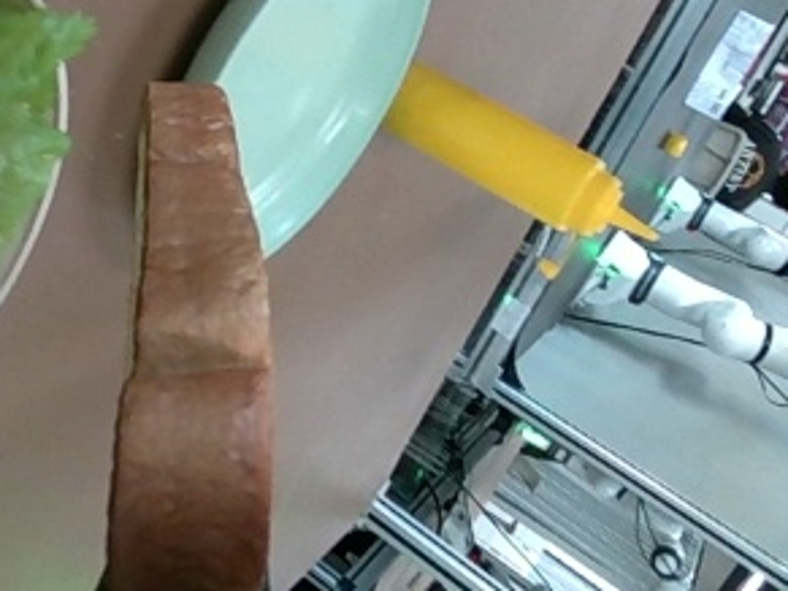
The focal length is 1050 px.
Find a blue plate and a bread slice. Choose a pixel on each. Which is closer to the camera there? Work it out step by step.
Blue plate: at (312, 47), depth ≈ 52.0 cm
Bread slice: at (190, 478), depth ≈ 12.0 cm
Comparison: 12.0 < 52.0
Closer: bread slice
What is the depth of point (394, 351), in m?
1.138
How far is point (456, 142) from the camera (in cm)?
60.6
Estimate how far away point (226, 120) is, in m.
0.188
